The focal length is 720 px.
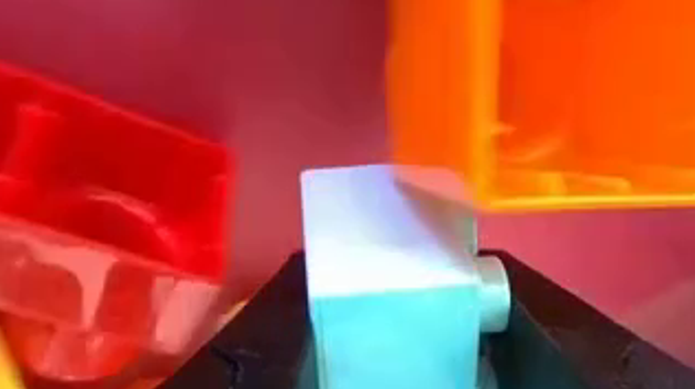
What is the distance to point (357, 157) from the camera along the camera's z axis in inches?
5.27

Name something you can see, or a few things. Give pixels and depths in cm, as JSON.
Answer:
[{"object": "pinched brick", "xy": [390, 326], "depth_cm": 8.6}]

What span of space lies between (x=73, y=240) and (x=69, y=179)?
0.049ft

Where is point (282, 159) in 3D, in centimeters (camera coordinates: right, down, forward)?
(-1.2, -0.7, 13.2)

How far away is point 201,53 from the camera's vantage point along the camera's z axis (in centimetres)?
11.9

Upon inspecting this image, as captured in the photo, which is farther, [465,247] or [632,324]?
[632,324]

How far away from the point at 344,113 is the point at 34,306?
0.197ft

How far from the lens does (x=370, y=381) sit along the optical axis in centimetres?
8.9

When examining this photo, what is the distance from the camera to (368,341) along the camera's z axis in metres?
0.086

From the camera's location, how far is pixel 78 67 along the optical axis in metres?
0.116

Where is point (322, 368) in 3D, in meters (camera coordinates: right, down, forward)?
(-0.003, 0.021, 0.088)

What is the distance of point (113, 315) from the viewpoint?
4.05 inches

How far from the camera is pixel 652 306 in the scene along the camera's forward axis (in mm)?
169

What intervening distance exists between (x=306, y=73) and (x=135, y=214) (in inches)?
1.48

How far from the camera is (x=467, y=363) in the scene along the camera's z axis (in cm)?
8.8

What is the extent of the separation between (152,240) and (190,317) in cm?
1.3

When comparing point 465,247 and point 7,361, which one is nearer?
point 465,247

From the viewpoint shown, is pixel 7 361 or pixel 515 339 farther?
pixel 7 361
